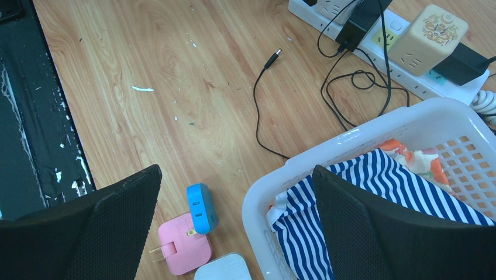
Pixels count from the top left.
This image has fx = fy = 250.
the blue plug at pixel <202, 207> side-to-side offset from the gripper axis: 4.1cm left
the pink plug at pixel <184, 251> horizontal side vs hand: Left
jaw tips to the blue plug at pixel <202, 207> forward along the approach axis: 3.8cm
the striped cloth at pixel <381, 175> left/right of gripper: Right
the white plug at pixel <225, 269> distance (gripper tips): 20.6cm
the white basket at pixel <351, 137> offset from gripper (L/R): 11.1cm right
end effector approach offset of the white basket at pixel <351, 137>: 8.3cm
